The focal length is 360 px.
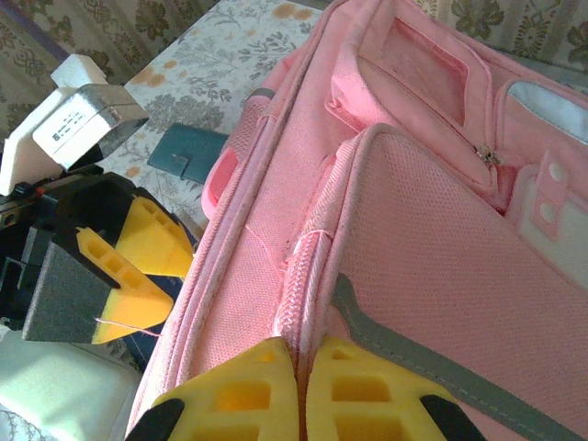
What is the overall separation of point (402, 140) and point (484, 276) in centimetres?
6.7

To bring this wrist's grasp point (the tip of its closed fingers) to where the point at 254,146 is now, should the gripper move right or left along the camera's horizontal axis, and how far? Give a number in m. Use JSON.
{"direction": "left", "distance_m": 0.018}

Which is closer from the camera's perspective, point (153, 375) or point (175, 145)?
point (153, 375)

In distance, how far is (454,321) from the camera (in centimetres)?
14.1

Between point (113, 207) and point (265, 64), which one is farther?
point (265, 64)

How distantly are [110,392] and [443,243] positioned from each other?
0.323 meters

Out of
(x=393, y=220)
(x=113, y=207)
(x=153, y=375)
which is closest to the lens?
(x=153, y=375)

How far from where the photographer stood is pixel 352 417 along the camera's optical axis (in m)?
0.059

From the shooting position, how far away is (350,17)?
222mm

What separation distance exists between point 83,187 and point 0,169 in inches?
1.51

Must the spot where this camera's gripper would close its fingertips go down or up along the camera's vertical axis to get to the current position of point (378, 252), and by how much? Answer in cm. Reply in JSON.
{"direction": "up", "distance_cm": 2.4}

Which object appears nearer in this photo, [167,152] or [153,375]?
[153,375]

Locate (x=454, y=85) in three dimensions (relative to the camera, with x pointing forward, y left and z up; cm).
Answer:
(24.4, -10.8, 9.2)

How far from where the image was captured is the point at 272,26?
0.585 m

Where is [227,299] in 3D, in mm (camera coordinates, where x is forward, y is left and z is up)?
(115, 22, -26)

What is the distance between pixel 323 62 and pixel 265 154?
0.076 metres

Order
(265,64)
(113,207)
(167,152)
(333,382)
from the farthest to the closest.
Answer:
(265,64)
(167,152)
(113,207)
(333,382)

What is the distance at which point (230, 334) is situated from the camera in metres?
0.110

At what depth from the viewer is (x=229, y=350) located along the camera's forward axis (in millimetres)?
108

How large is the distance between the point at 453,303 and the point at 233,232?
0.091 metres

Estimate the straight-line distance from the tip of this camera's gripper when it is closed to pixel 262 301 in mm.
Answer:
27

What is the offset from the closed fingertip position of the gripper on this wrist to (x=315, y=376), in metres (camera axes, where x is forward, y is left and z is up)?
(-0.024, -0.002, 0.005)

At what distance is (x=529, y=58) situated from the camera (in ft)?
1.453

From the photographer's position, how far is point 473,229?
0.152 metres

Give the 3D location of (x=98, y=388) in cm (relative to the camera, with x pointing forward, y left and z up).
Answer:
(32.1, 17.9, -15.2)

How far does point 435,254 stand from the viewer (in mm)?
143

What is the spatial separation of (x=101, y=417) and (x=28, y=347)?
118mm
